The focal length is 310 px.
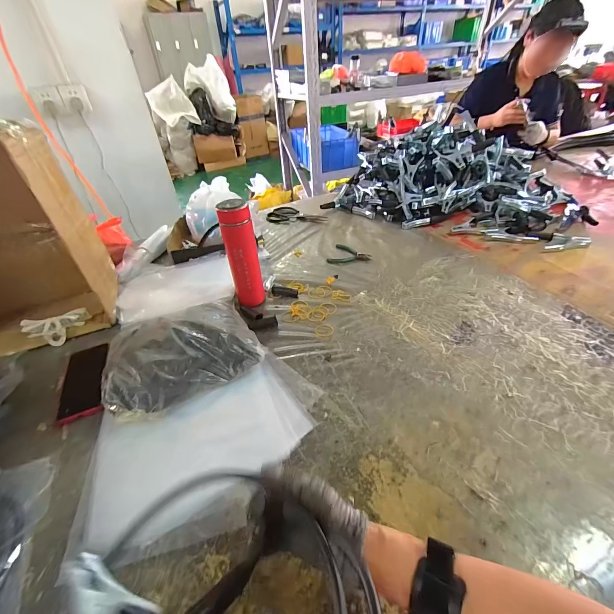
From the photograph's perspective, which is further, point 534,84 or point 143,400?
point 534,84

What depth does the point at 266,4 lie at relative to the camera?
6.447ft

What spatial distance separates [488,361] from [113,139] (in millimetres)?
1551

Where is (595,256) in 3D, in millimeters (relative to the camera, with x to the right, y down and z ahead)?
(749, -131, 808)

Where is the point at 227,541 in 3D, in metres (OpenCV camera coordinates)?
(-0.095, 0.280, 0.370)

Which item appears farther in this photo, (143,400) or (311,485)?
(143,400)

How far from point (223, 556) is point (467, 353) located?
491 mm

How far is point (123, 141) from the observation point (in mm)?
1317

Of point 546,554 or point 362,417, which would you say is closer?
point 546,554

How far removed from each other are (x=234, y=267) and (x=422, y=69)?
2.452m

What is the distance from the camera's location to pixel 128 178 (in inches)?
54.04

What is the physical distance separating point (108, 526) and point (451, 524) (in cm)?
41.9

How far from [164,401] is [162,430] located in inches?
1.66

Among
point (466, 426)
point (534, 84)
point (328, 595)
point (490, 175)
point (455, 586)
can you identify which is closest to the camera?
point (455, 586)

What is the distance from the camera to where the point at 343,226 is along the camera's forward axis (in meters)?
1.013

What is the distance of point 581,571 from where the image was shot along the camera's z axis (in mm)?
327

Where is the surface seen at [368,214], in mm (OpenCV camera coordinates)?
(208, -315, 1053)

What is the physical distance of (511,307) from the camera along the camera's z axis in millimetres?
665

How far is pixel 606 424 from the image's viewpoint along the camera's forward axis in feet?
1.483

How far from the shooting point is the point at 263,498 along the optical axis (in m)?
0.317

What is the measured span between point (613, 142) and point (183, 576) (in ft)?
8.263

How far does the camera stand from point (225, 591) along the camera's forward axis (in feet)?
0.993

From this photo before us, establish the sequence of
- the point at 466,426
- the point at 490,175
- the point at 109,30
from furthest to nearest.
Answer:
the point at 109,30
the point at 490,175
the point at 466,426
